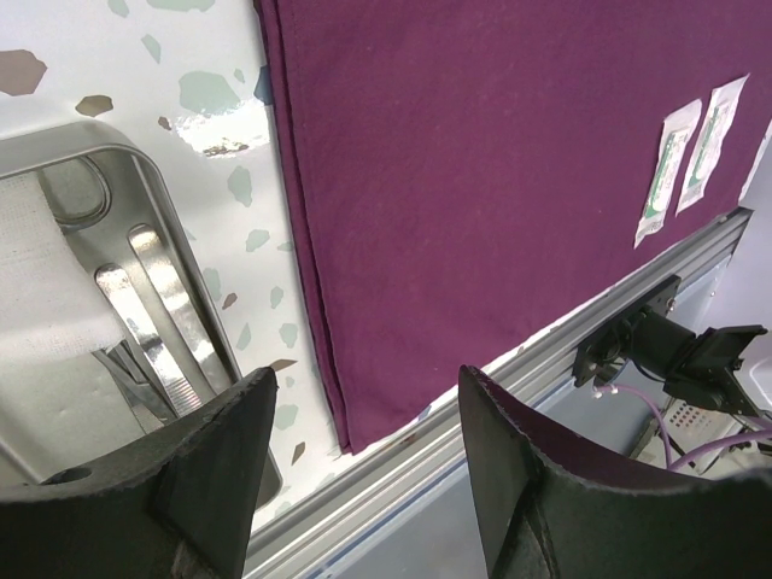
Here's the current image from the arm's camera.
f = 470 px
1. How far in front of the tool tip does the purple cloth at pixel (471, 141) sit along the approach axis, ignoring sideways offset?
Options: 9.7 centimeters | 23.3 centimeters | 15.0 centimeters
15.0 centimeters
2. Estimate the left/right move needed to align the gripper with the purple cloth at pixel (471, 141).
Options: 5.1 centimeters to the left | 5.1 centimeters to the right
5.1 centimeters to the right
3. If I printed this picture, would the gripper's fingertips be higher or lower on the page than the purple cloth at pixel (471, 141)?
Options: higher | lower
lower
